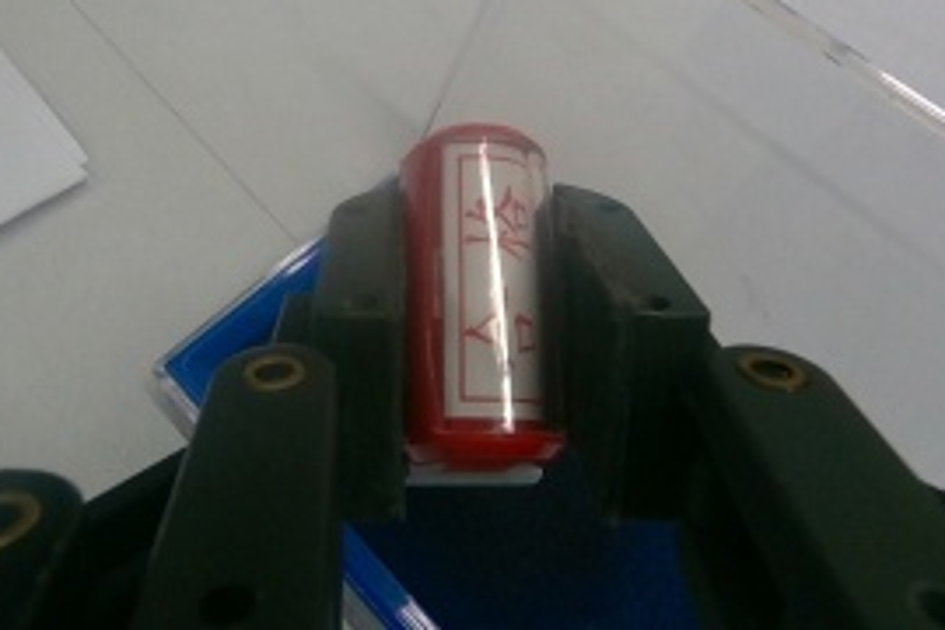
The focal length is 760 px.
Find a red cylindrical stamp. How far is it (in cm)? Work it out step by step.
Pixel: (474, 176)
Opposite edges: (476, 127), (485, 466)
Span in pixels = sqrt((485 - 476)^2 + (466 - 127)^2) = 339 px
Physical span ≈ 4.6 cm
Distance from the camera = focal length * physical span / span in pixels = 760 * 4.6 / 339 = 10.3 cm
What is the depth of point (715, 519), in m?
0.071
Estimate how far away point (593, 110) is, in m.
0.230
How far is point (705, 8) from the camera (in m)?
0.212
